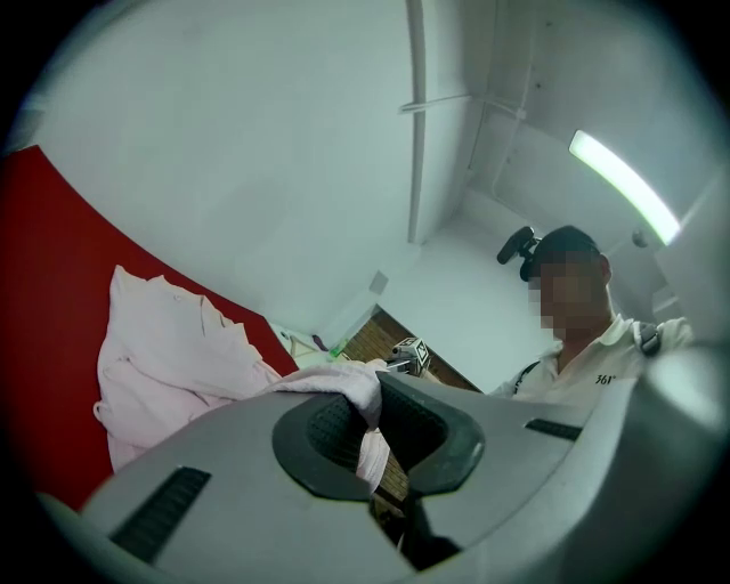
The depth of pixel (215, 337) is 40.1 cm.
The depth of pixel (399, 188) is 111.6 cm.
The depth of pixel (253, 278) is 71.9 cm.
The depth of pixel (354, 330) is 171.3 cm.
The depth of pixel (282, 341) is 84.3 cm.
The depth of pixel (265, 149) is 43.2 cm.
